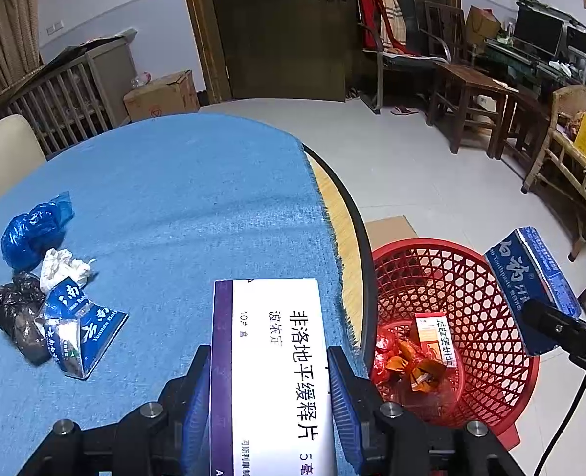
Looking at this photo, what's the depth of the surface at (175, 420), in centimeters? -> The camera is 7 centimeters from the surface at (175, 420).
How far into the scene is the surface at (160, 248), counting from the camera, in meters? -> The camera is 0.29 meters from the surface at (160, 248).
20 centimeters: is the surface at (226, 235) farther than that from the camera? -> Yep.
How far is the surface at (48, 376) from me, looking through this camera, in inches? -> About 7 inches.
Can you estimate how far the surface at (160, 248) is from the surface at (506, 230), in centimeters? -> The distance is about 142 centimeters.
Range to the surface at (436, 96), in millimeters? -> Close to 1700 millimeters.
